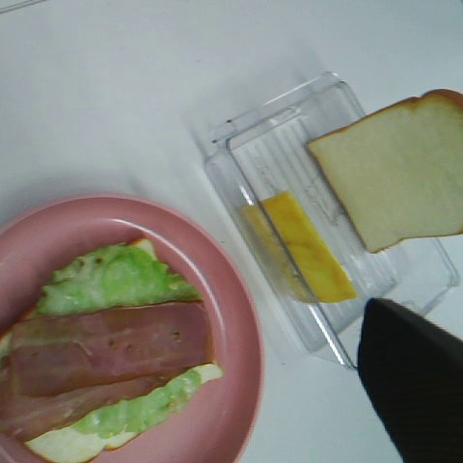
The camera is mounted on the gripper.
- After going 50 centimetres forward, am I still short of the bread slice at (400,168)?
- nope
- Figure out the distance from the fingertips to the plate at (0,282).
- 20.8 centimetres, roughly.
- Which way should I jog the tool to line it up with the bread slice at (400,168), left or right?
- Right, judging by the image.
